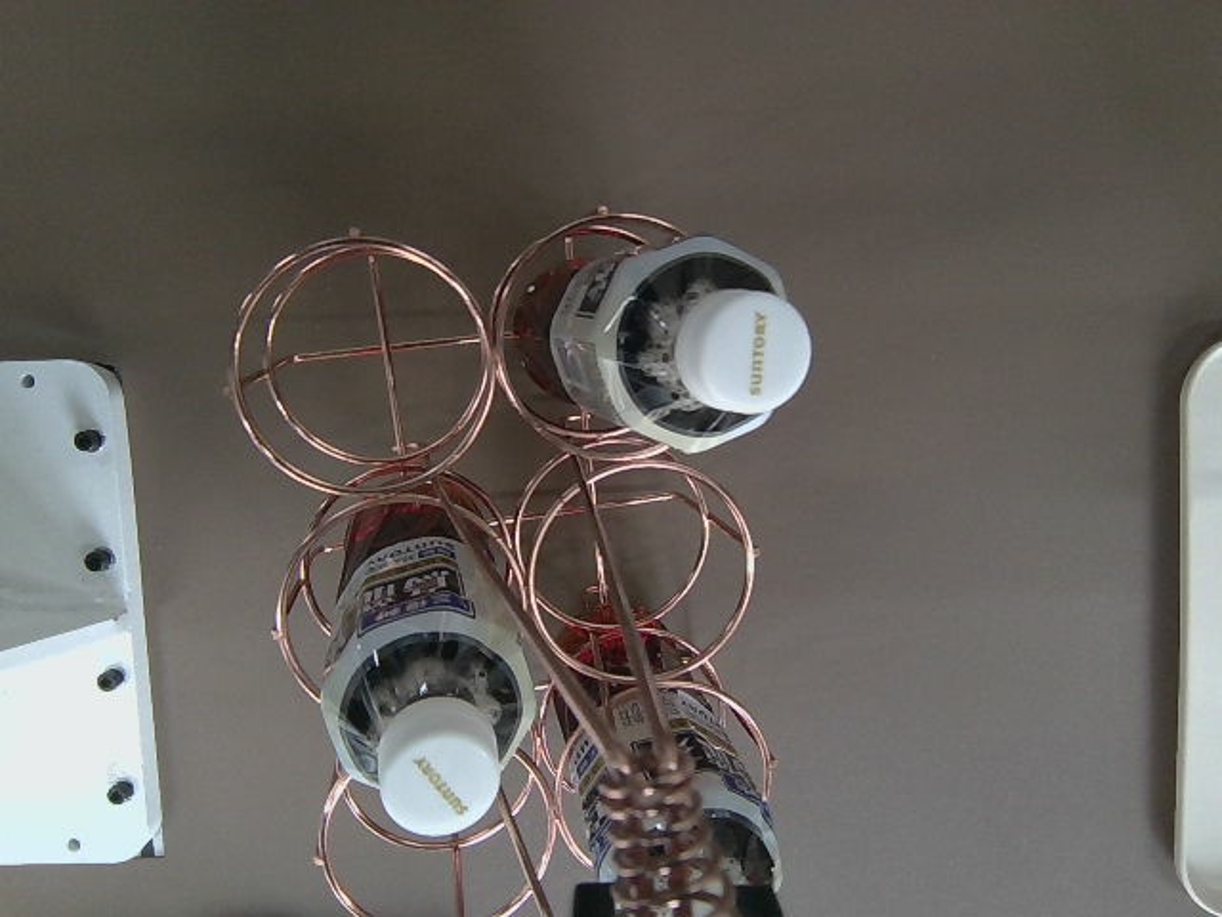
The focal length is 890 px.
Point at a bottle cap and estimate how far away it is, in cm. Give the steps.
Pixel: (440, 765)
Endpoints: (439, 698), (439, 835)
Span in the image = 835 - 698 = 137 px
Real span: about 3.5 cm
Distance from the camera = focal length * real span / span in the image = 890 * 3.5 / 137 = 22.7 cm
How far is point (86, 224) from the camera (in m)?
0.435
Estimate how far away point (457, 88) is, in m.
0.428
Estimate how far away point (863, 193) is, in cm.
43.4
